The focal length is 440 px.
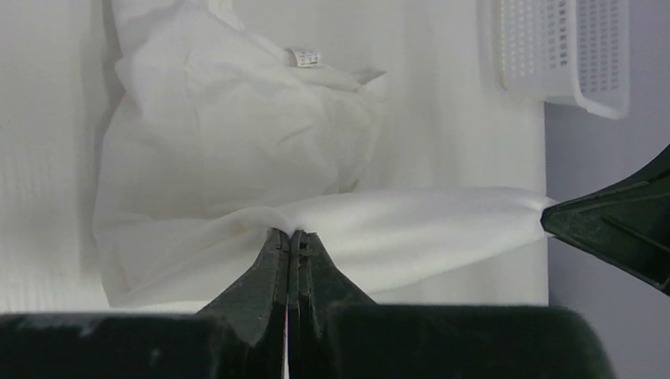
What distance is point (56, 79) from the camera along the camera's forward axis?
0.814 ft

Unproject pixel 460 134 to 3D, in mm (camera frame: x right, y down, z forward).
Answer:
(156, -69, 563)

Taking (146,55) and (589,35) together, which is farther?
(589,35)

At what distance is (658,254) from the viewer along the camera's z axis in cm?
29.1

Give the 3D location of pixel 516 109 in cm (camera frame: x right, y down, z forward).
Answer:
(27.0, -12.0, 67.5)

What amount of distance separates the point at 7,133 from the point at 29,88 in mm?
29

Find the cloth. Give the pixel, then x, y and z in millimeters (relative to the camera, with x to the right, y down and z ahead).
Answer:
(229, 144), at (-76, -33, 313)

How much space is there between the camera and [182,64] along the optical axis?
27.7cm

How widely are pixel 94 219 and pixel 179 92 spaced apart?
0.097 meters

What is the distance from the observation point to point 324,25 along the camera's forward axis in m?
0.400

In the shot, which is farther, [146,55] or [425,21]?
[425,21]

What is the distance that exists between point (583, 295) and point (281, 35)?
2.373 ft

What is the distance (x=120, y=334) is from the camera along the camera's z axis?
0.102ft

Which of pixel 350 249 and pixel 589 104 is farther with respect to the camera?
pixel 589 104

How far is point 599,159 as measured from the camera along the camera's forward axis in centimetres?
77.1

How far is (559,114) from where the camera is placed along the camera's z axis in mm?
808

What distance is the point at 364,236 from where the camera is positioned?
0.176m

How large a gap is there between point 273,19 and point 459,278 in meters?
0.386
